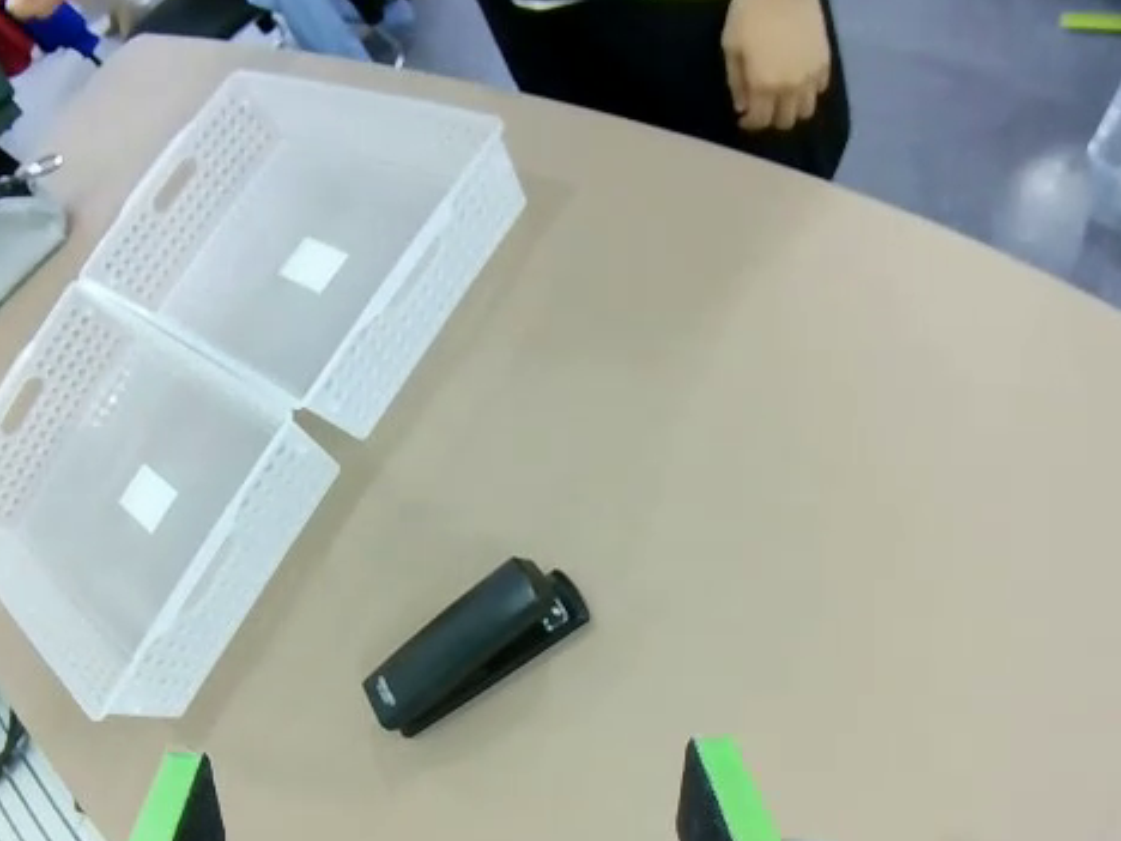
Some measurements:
What's the span of the stapler along its longest direction?
Answer:
0.119 m
